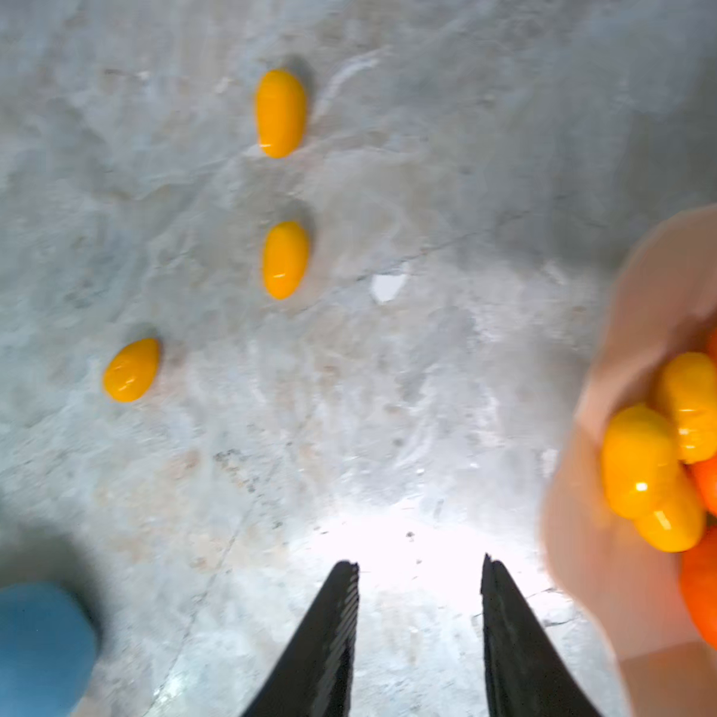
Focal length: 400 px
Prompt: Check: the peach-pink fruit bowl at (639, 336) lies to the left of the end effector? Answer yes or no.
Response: No

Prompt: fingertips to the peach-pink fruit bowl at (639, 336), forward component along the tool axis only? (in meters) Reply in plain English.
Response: Measured along the approach axis, the fingertips are short of the peach-pink fruit bowl at (639, 336) by 0.073 m.

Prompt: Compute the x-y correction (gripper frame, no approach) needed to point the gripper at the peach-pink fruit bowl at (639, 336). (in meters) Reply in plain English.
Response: In the gripper frame, pointing the fingers straight at the peach-pink fruit bowl at (639, 336) calls for a shift of 0.083 m to the right and 0.028 m up.

